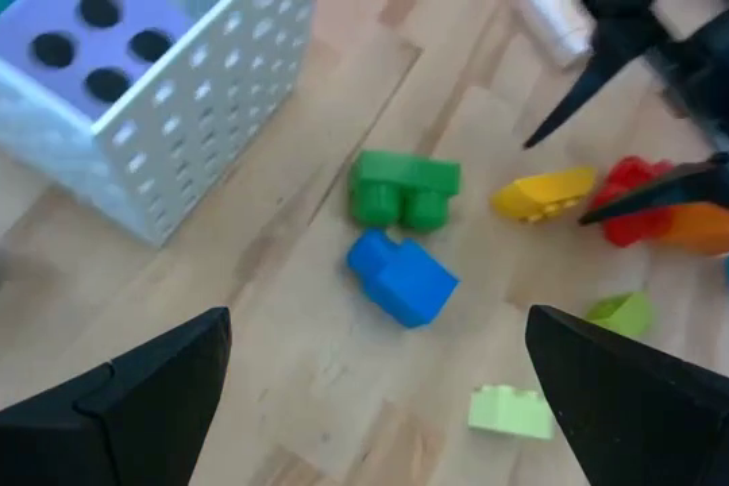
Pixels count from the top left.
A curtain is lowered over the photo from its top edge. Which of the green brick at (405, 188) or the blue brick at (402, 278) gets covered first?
The green brick

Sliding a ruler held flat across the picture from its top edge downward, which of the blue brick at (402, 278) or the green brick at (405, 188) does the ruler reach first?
The green brick

